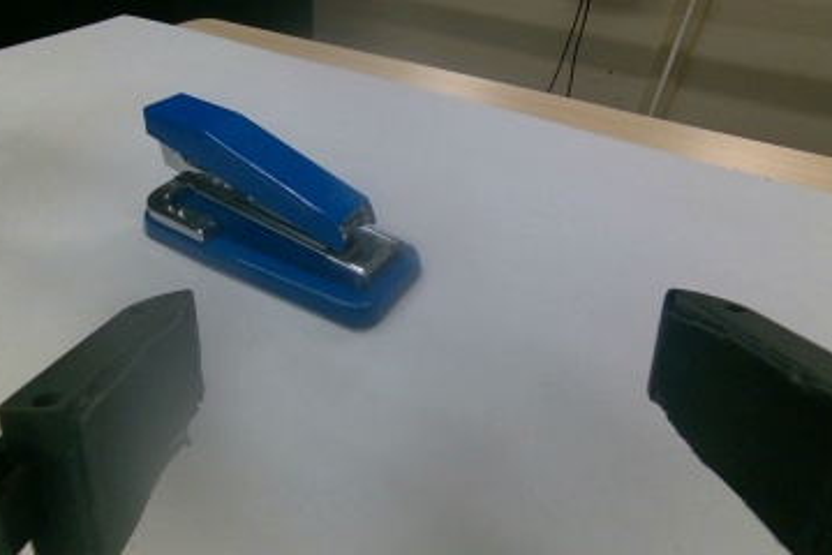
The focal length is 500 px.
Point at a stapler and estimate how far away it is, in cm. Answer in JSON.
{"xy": [253, 211], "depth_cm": 21.8}
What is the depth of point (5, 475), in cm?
5.7
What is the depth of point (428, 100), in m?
0.361
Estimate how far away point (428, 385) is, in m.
0.177
